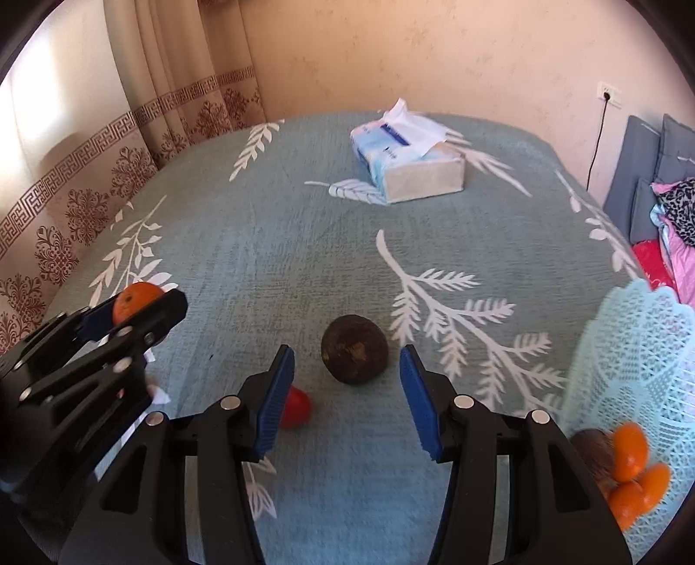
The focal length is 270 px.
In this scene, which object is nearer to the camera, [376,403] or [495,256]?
[376,403]

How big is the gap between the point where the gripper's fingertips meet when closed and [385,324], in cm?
5.8

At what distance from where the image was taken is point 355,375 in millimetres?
146

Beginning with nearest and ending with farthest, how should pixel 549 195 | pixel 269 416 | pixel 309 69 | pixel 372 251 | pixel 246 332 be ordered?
1. pixel 269 416
2. pixel 246 332
3. pixel 372 251
4. pixel 549 195
5. pixel 309 69

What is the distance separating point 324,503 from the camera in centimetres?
11.2

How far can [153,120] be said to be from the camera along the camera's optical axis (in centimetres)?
40.3

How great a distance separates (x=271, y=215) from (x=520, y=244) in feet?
0.819

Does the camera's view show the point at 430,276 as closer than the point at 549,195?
Yes

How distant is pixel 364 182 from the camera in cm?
29.1

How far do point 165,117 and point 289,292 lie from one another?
1.958ft

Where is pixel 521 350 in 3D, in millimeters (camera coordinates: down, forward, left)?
(45, 151, -122)

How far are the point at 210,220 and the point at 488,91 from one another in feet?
3.429

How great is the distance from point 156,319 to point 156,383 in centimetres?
10.6

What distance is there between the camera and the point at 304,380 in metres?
0.162

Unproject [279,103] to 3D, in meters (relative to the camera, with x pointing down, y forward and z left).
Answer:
(-0.727, 0.867, 0.259)

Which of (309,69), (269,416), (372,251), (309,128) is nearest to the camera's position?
(269,416)

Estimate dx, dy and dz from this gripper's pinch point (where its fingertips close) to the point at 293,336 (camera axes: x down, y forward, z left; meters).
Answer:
(-0.001, 0.054, 0.037)

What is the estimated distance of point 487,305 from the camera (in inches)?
6.92

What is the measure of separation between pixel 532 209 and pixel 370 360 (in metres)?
0.246

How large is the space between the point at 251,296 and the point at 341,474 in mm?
150

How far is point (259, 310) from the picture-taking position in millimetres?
200

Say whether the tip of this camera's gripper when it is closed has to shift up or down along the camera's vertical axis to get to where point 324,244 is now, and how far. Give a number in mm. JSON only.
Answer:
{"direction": "up", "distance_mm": 73}

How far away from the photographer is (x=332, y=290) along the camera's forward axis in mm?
203

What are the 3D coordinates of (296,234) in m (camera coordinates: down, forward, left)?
(-0.048, 0.245, 0.044)

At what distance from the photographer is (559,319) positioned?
15.7 cm

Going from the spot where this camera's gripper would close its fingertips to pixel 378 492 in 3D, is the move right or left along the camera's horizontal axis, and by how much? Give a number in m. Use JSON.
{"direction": "right", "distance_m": 0.018}
